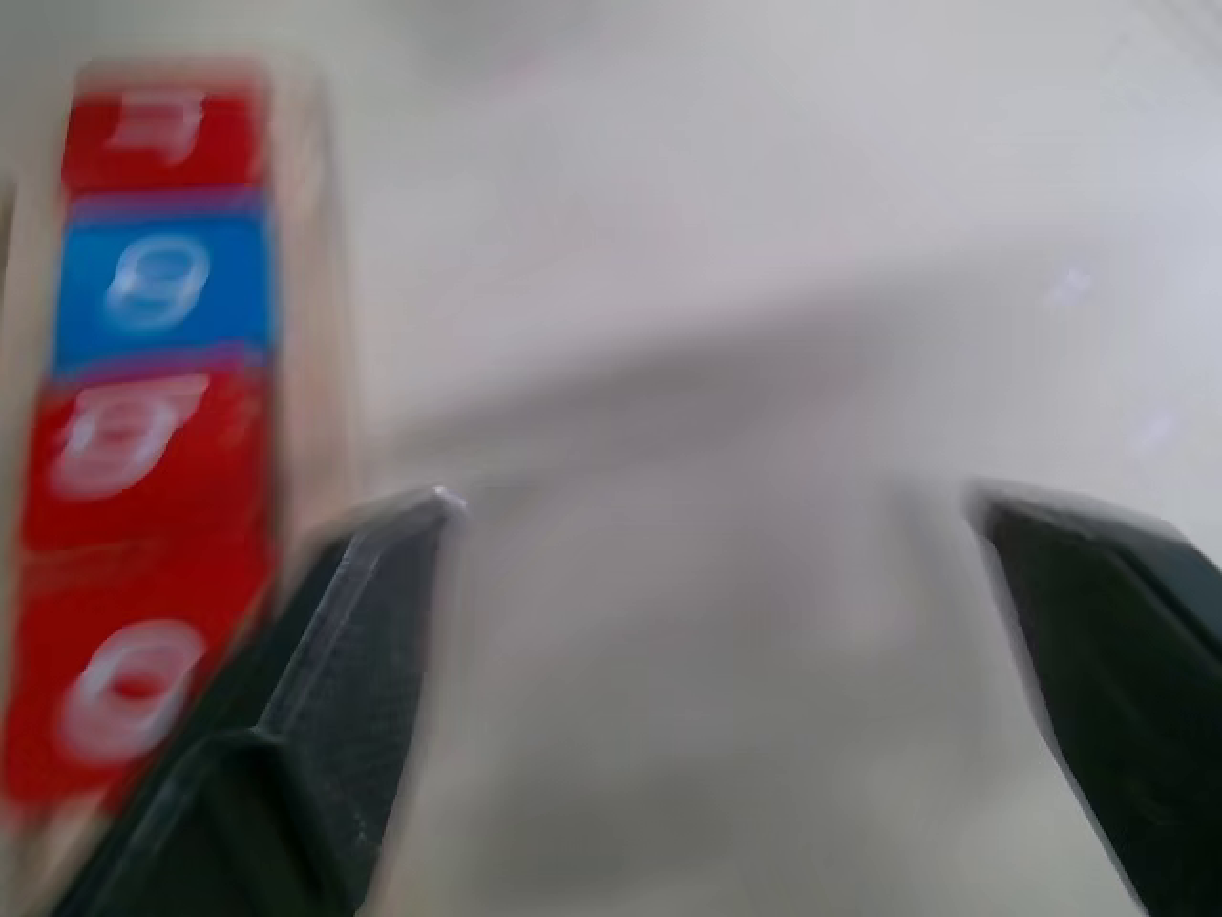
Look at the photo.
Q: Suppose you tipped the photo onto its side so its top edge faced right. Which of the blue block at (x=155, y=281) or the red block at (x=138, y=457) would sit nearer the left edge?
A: The red block
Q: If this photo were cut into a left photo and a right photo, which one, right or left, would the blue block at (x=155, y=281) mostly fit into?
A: Left
